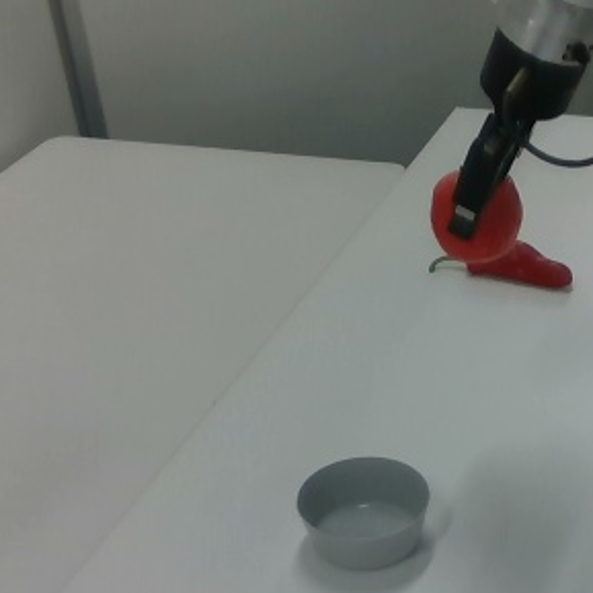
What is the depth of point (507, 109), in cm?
96.2
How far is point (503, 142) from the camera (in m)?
0.977
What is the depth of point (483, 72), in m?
0.971
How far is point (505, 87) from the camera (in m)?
0.952
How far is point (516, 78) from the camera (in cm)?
94.4
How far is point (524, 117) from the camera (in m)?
0.964
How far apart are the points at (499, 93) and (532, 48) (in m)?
0.052
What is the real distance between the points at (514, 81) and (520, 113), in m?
0.027
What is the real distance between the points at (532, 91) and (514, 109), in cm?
2.2
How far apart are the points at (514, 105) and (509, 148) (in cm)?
4.8
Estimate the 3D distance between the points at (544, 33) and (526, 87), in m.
0.050
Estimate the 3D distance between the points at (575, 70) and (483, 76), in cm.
7.2
